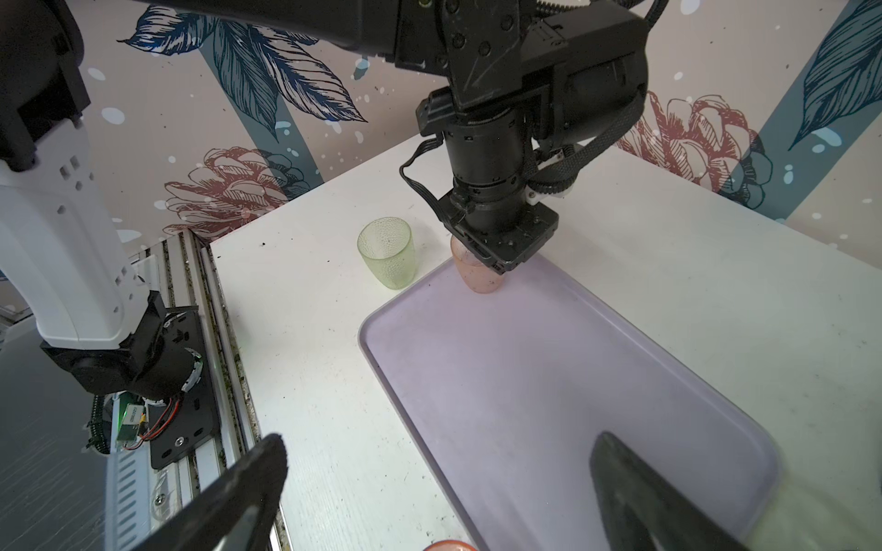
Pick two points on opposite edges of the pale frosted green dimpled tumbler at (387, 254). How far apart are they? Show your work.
Real size ≈ 9.3 cm
Edge pixels: (381, 218), (393, 288)
Size in the image = √((393 − 381)² + (288 − 218)²) = 71 px
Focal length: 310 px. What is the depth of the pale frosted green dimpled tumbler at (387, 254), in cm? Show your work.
Depth = focal length × real size ÷ size in the image = 310 × 9.3 ÷ 71 = 40.6 cm
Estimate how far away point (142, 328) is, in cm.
32.0
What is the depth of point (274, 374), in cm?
40.0
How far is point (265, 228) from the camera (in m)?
0.573
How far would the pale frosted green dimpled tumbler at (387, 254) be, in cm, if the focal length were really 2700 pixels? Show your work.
Depth = focal length × real size ÷ size in the image = 2700 × 9.3 ÷ 71 = 353.7 cm
